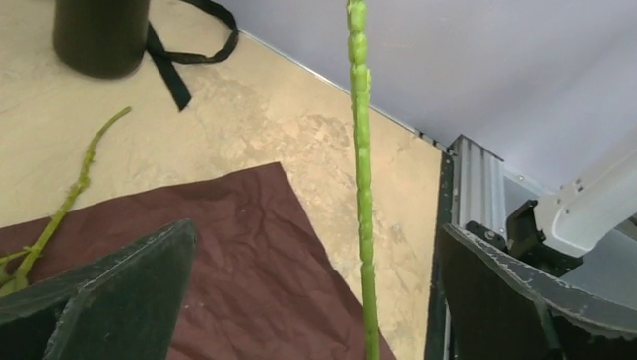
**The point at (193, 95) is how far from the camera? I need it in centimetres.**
55.7 centimetres

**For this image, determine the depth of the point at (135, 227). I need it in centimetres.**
42.1 centimetres

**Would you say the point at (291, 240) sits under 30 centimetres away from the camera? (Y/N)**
N

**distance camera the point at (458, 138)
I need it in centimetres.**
78.2 centimetres

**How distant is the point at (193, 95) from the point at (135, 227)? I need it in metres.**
0.208 metres

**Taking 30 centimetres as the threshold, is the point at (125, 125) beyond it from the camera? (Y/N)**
Y

